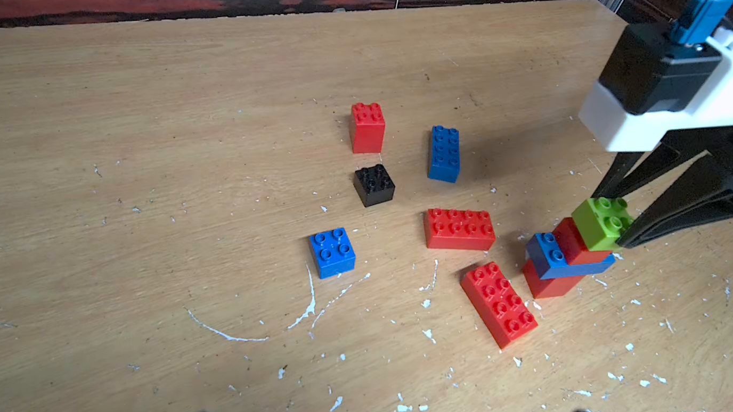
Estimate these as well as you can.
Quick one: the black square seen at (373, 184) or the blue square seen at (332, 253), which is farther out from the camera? black square
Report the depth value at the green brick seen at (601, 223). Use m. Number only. 0.252
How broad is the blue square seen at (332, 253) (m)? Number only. 0.033
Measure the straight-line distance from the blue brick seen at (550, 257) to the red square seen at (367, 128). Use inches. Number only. 8.3
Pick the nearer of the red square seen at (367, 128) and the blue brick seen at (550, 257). blue brick
